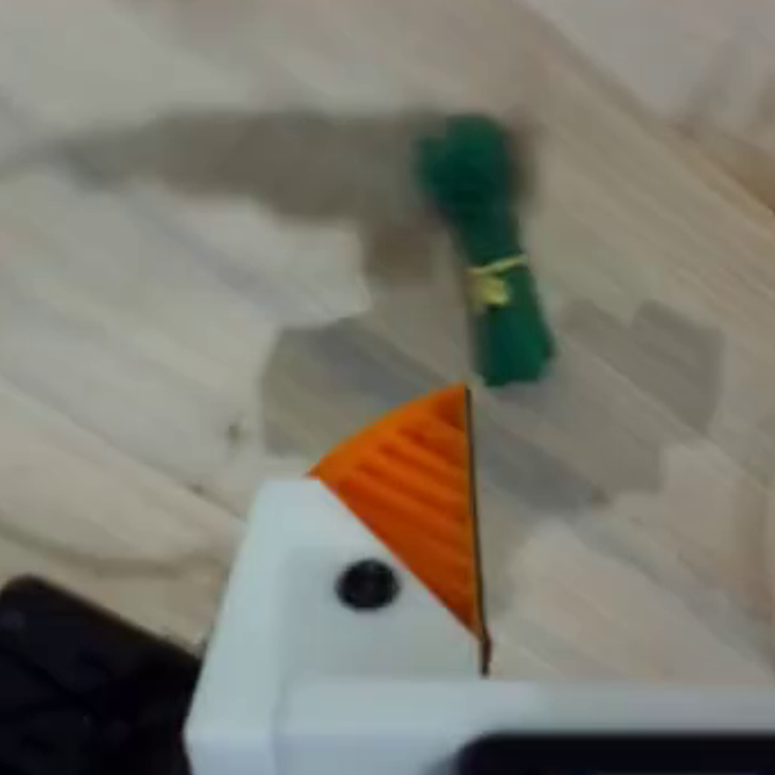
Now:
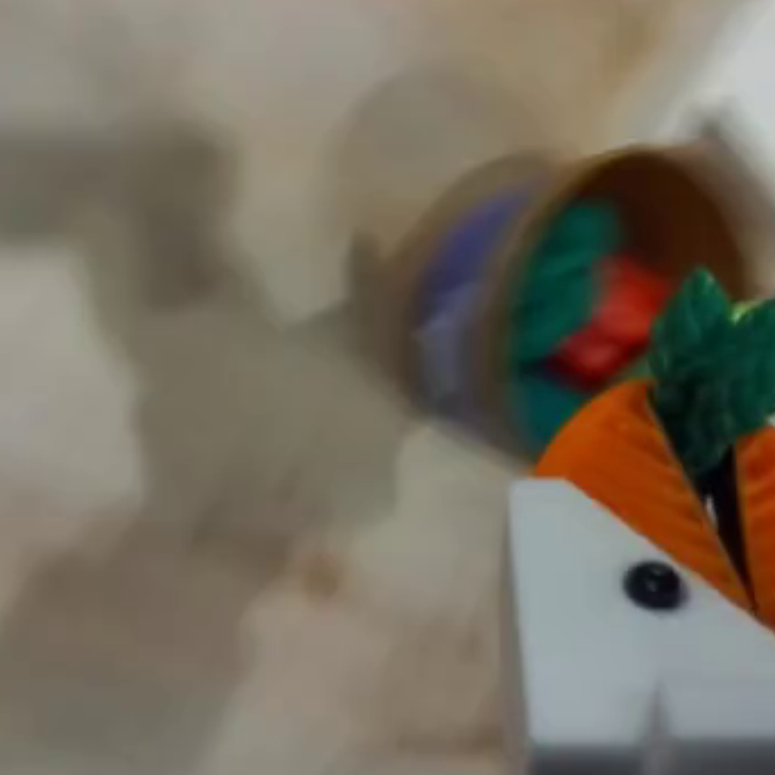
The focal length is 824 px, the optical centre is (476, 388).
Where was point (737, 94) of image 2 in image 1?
out of view
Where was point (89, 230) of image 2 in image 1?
out of view
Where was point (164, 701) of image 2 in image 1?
[624, 301]
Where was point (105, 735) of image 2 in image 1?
[570, 317]
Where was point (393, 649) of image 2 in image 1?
out of view
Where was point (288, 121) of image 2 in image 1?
out of view
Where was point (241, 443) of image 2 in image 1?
[741, 43]
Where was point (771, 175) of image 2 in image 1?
out of view
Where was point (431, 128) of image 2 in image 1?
out of view
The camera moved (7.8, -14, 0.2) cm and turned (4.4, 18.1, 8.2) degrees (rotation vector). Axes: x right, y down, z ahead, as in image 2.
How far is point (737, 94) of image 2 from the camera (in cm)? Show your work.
Same point in image 1: out of view, so can't triangulate
Estimated depth ≈ 39.6 cm
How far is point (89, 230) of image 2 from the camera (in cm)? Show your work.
Same point in image 1: out of view, so can't triangulate
Estimated depth ≈ 31.0 cm
